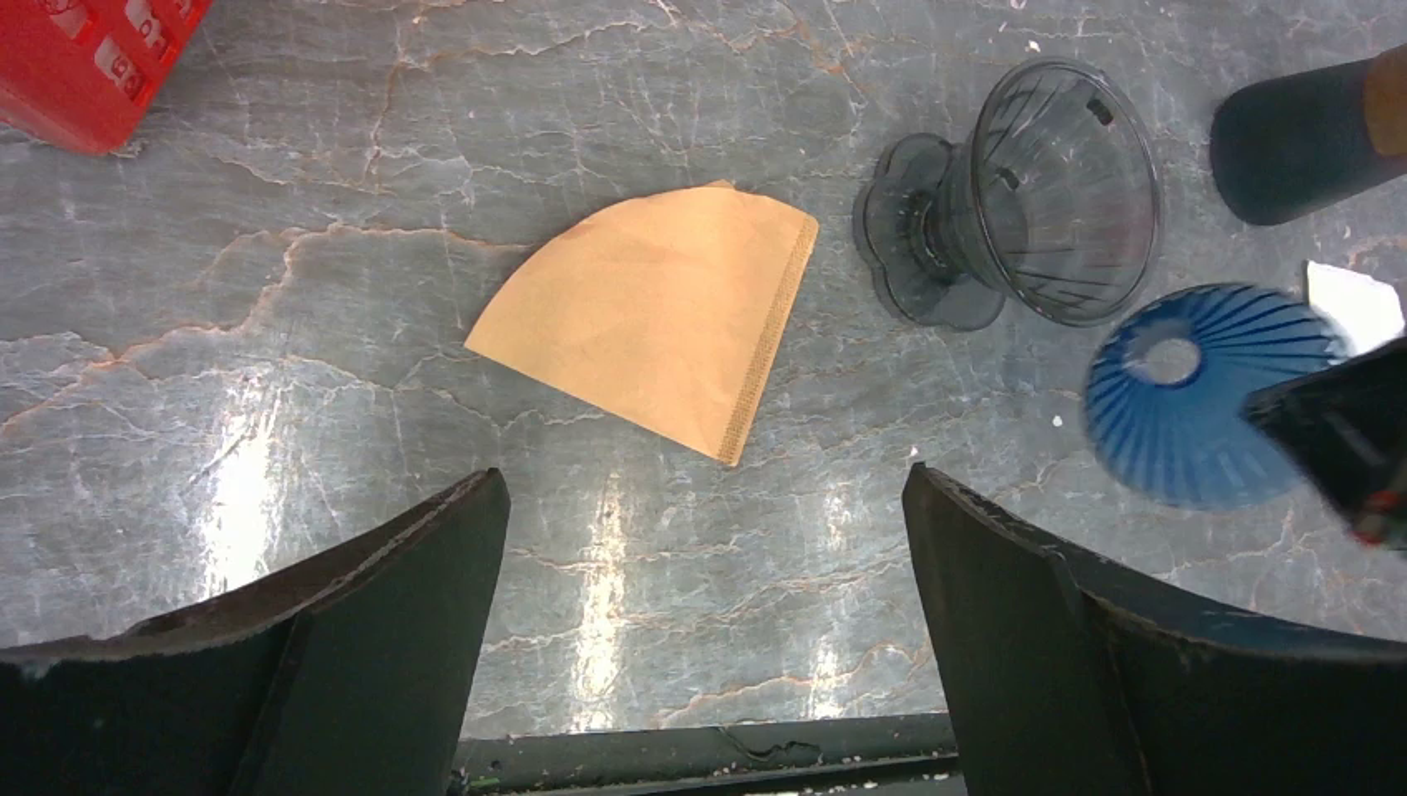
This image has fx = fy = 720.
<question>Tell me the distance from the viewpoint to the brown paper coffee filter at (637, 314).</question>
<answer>0.282 m.</answer>
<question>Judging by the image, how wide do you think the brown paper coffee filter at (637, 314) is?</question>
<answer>0.104 m.</answer>
